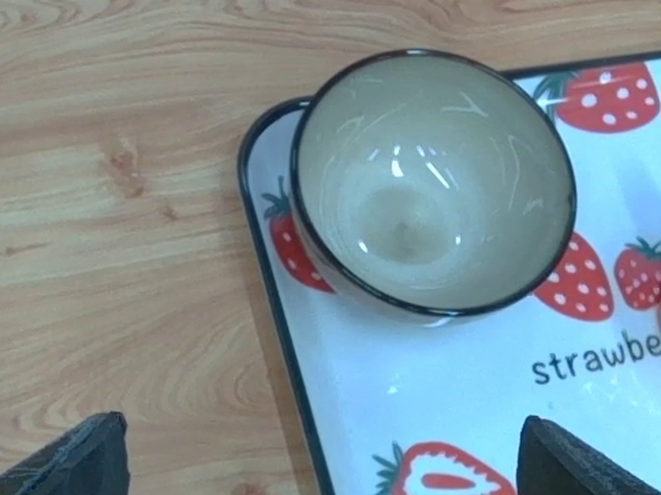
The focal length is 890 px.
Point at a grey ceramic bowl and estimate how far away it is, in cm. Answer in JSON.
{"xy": [432, 182], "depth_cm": 44.5}
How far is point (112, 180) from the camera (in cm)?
43.3
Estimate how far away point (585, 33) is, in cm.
52.0
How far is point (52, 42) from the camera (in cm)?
45.1
